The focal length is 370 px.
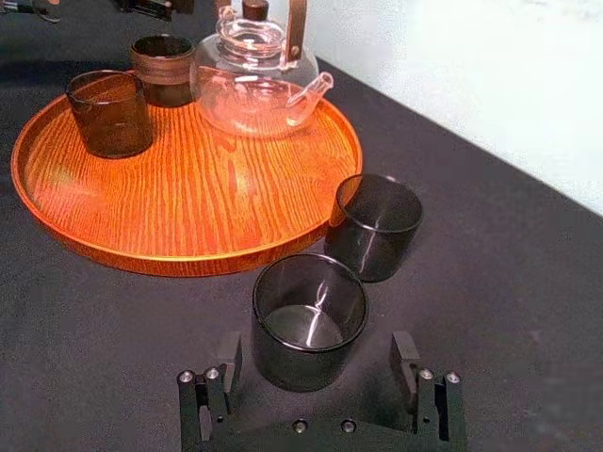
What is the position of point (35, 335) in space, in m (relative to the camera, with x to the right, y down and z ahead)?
(-0.169, 0.066, 0.232)

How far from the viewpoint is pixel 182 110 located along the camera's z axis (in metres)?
0.431

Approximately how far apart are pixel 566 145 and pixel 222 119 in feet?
1.196

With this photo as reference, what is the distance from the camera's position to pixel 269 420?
21.3cm

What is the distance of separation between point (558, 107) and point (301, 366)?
1.249ft

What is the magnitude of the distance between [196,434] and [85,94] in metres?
0.347

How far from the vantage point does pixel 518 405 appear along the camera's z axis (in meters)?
0.234

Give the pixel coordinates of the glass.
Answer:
(310,319)

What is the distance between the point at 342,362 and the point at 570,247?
269 millimetres

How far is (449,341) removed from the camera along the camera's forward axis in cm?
26.1

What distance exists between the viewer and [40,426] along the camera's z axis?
0.650ft

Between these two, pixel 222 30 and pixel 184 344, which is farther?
pixel 222 30

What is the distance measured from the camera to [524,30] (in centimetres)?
37.9

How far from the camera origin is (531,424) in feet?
0.745

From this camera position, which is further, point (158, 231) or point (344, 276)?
point (158, 231)

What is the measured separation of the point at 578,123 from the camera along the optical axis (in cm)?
37.4

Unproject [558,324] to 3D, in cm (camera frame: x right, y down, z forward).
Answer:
(19.5, 7.1, 28.1)
